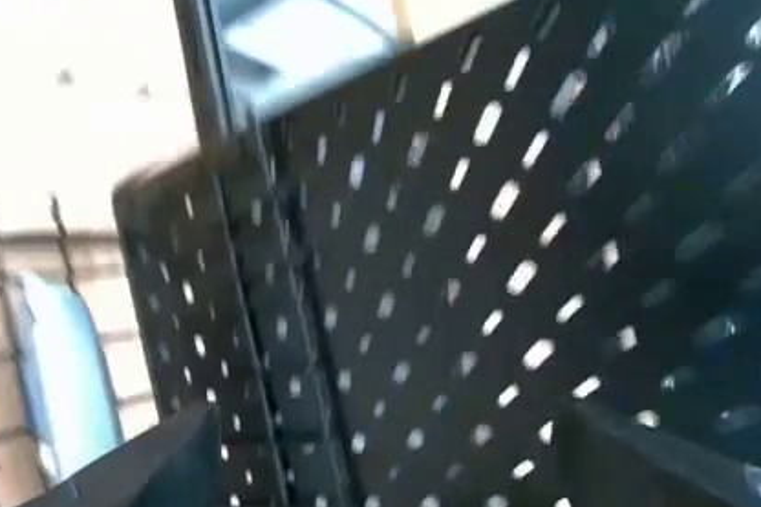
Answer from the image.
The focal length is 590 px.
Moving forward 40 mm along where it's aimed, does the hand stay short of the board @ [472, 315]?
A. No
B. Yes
B
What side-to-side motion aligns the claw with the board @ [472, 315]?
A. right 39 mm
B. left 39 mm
A
